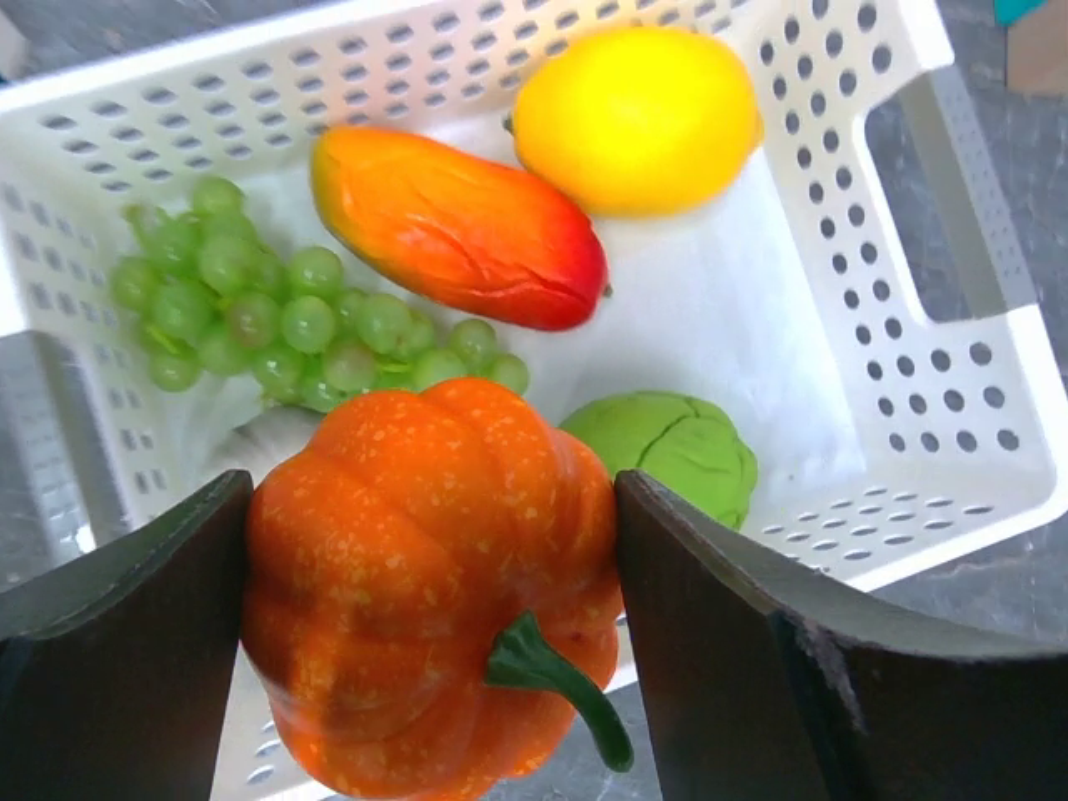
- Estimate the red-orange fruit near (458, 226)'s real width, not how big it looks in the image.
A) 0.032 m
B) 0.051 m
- B)
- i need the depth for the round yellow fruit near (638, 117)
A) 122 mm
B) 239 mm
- B)
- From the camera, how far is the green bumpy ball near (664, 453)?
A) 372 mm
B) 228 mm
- B)
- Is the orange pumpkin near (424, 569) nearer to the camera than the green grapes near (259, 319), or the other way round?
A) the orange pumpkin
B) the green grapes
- A)
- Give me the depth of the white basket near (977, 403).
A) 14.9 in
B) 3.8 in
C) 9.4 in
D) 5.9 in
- C)
